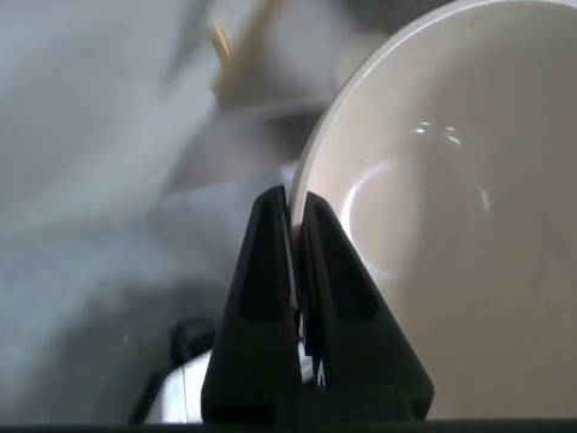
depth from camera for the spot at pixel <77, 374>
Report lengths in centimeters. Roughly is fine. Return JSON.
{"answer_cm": 62}
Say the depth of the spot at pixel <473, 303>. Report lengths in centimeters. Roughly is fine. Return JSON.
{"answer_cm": 17}
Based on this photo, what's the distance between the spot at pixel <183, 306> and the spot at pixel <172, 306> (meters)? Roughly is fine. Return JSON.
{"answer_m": 0.02}
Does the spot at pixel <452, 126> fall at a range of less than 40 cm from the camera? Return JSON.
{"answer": true}
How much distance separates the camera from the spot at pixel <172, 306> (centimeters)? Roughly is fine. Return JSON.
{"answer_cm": 72}
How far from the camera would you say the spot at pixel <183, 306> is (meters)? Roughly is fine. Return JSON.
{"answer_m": 0.73}
